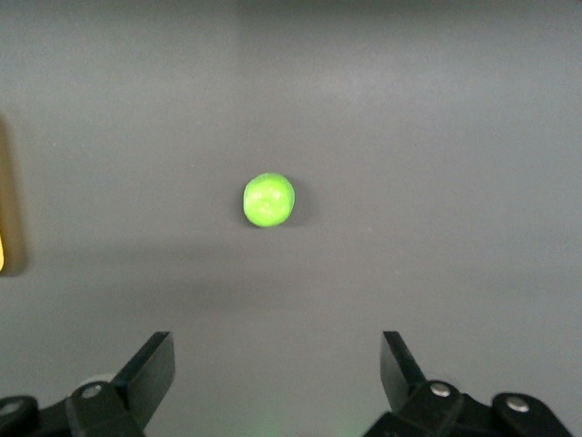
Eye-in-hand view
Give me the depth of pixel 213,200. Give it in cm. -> 54.7 cm
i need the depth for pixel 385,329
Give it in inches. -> 23.6 in
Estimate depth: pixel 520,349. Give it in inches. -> 24.0 in
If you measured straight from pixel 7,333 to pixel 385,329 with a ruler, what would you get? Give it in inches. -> 25.2 in
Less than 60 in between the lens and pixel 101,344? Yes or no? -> yes
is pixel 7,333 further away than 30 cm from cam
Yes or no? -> yes
